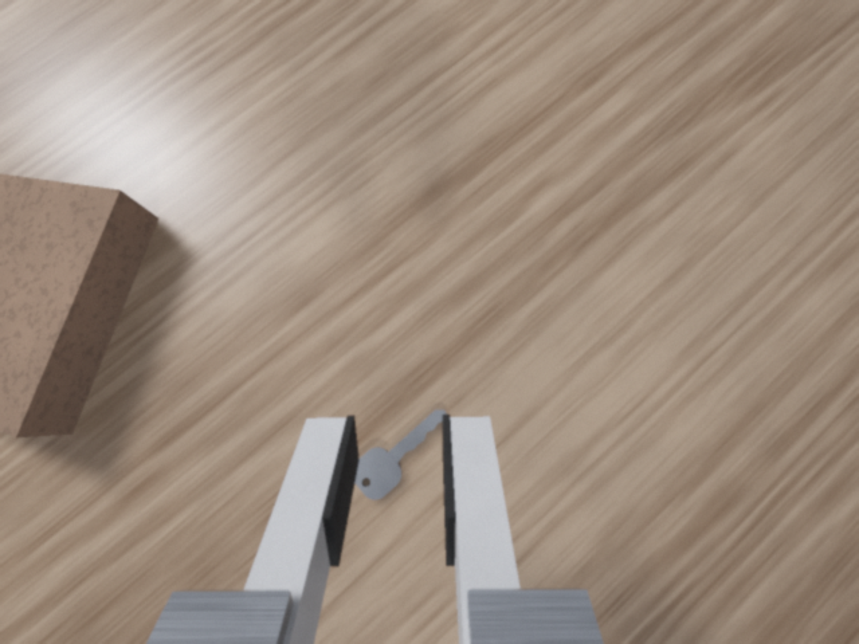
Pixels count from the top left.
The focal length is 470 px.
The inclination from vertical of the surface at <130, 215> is 0°.
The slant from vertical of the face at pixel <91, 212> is 73°.
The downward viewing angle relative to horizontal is 79°.
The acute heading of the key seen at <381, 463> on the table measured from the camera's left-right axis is 41°.
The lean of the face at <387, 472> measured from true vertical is 90°.
